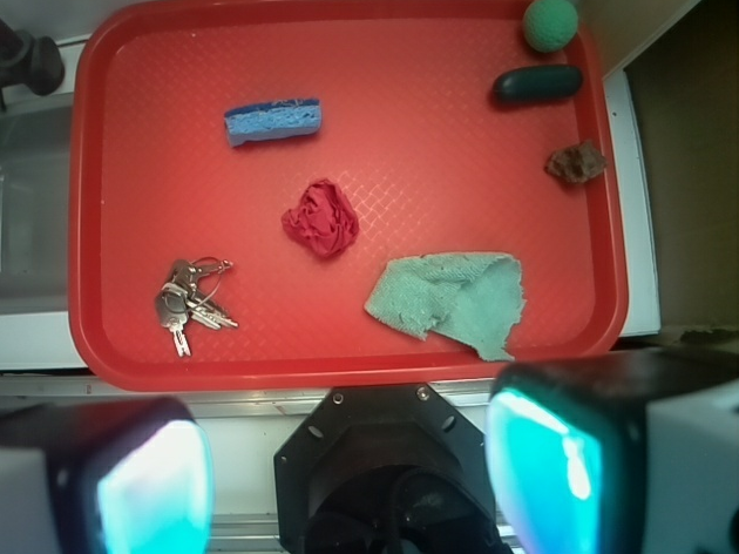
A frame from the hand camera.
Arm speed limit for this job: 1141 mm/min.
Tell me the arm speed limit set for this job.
1141 mm/min
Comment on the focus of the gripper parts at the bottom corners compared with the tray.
Blurry, while the tray is sharper
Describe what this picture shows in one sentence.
A top-down view of a red tray holding several small items, including a bunch of keys, a cloth, a blue sponge-like block, a crumpled red piece of material, a green ball, a dark green rounded object and a brown lump, with parts of a gripper at the bottom edge.
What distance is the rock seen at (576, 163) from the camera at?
roughly 293 millimetres
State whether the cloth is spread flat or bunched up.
It is partly bunched and folded over, not spread fully flat.
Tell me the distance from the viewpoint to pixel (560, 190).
roughly 306 millimetres
